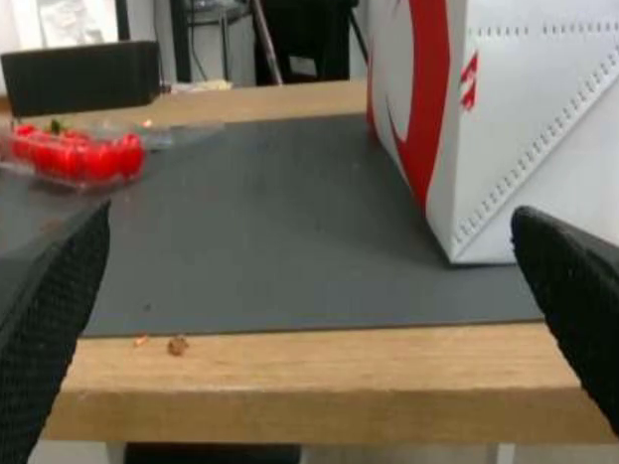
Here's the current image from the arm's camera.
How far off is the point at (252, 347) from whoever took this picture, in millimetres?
212mm.

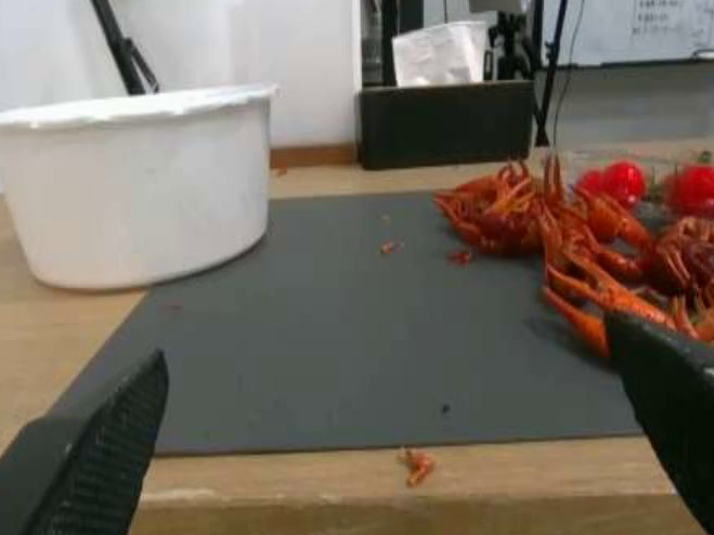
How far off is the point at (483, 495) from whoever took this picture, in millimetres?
175mm.

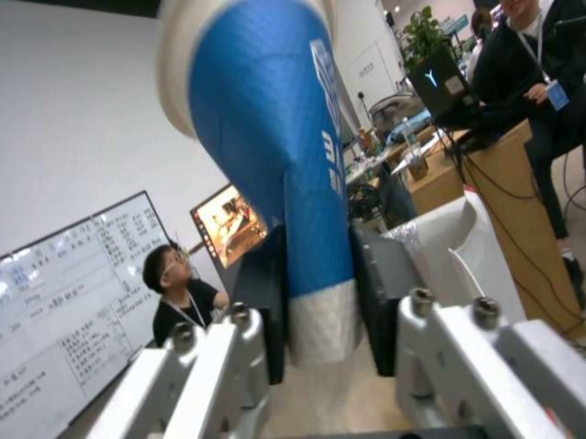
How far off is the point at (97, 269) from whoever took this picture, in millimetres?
2291mm.

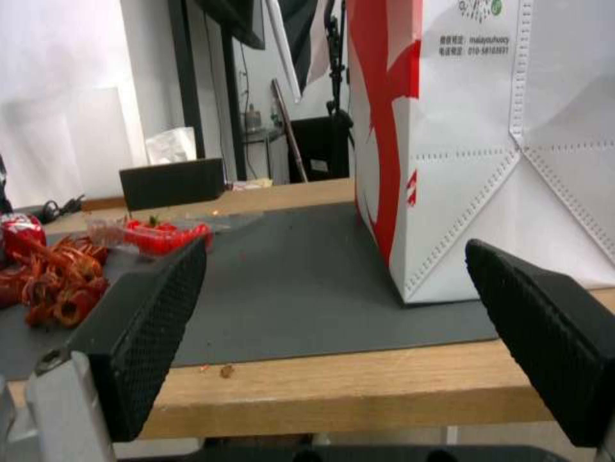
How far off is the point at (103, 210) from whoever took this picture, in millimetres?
801mm.

